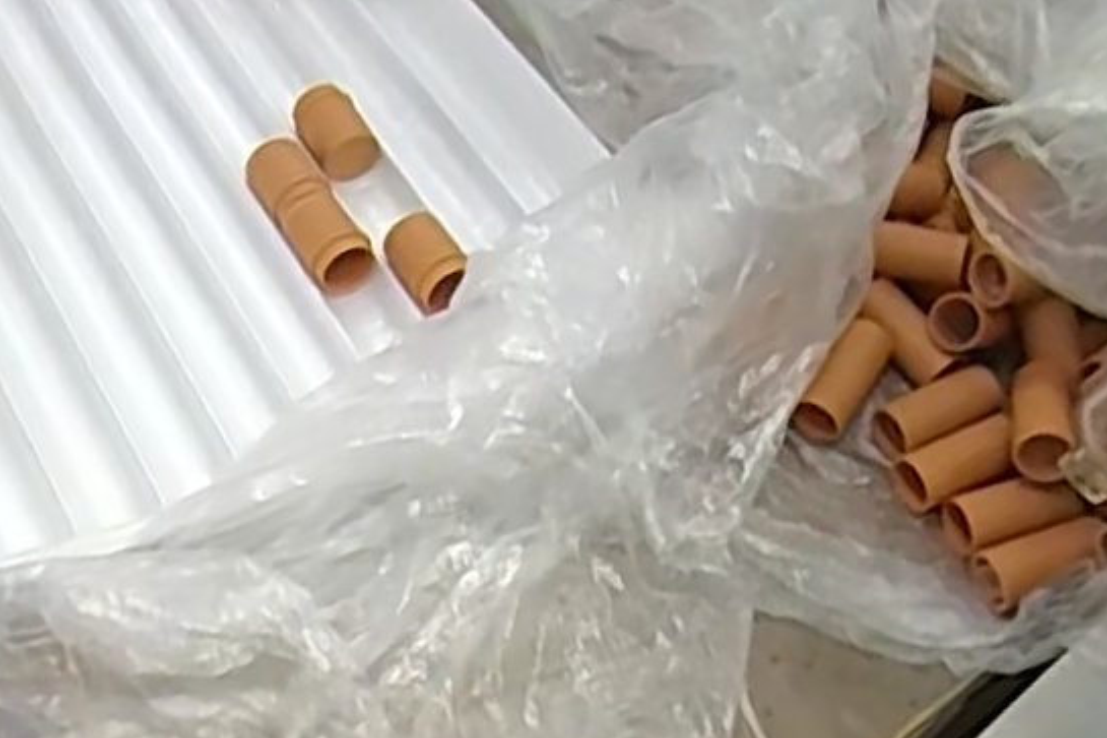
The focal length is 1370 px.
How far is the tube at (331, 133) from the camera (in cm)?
57.5
